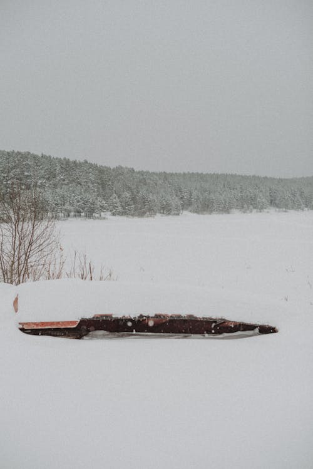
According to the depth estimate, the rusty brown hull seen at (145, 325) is four hundred eighty-seven centimetres from the camera.
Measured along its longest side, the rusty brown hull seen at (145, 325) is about four hundred ten centimetres.
